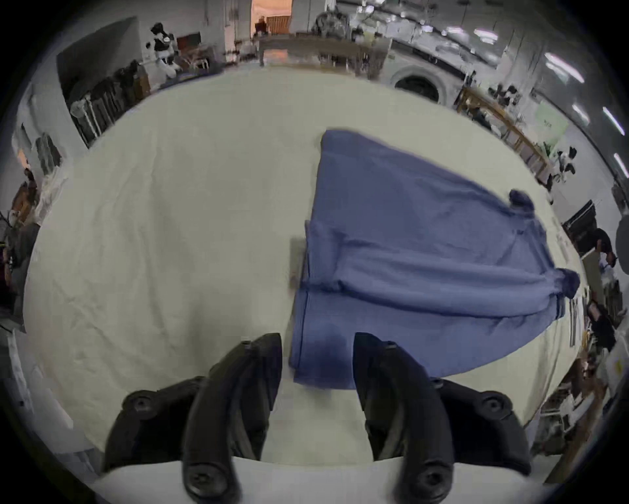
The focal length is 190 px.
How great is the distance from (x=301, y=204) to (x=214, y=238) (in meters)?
0.089

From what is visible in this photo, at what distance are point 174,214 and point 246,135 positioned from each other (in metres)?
0.153

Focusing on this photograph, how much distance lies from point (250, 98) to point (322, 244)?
37.3 cm

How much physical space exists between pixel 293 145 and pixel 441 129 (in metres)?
0.443

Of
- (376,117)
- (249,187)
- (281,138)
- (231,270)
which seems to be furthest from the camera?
(376,117)

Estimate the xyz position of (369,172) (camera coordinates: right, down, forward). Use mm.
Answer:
(69, -100, 215)

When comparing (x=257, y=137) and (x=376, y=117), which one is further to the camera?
(x=376, y=117)

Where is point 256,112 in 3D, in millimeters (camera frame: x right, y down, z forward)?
(-105, -251, 262)

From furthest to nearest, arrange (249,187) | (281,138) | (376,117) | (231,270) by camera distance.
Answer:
(376,117), (281,138), (249,187), (231,270)

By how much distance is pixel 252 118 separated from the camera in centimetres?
24.8

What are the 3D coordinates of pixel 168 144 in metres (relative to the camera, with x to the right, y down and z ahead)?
(-0.234, -0.173, 0.204)

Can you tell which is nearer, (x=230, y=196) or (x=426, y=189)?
(x=230, y=196)

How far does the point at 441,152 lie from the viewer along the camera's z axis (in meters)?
0.288

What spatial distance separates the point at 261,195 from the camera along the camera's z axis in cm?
17.8

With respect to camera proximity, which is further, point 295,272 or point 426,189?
point 426,189

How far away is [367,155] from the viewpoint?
0.229 m

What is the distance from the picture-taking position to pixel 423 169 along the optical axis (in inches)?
9.23

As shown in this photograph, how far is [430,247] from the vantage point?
0.191 metres

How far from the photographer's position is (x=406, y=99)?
0.451 m

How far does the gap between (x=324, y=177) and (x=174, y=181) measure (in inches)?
7.15

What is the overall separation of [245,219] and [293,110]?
256 mm

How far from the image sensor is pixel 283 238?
16.1 cm

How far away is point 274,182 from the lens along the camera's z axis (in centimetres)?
18.7
